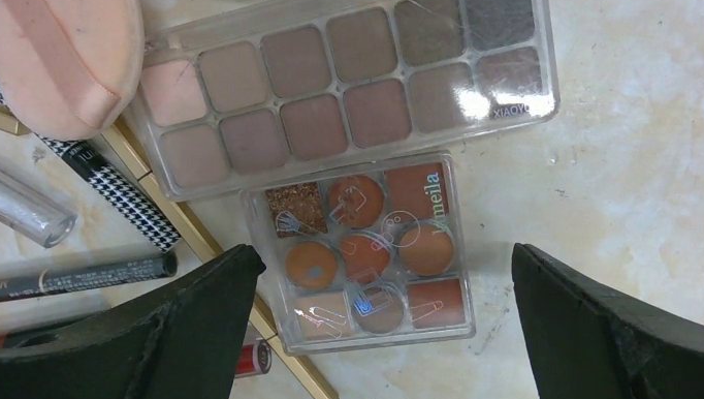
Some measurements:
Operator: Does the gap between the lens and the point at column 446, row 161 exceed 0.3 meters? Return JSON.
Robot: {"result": false}
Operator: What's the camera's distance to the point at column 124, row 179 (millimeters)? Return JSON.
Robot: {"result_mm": 159}
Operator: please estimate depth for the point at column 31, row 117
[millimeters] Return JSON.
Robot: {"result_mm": 138}
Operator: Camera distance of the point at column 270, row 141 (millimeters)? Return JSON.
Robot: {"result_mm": 152}
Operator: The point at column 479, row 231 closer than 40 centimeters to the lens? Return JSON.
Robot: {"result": true}
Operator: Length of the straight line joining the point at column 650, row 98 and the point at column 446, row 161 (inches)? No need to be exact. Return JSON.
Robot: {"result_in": 3}
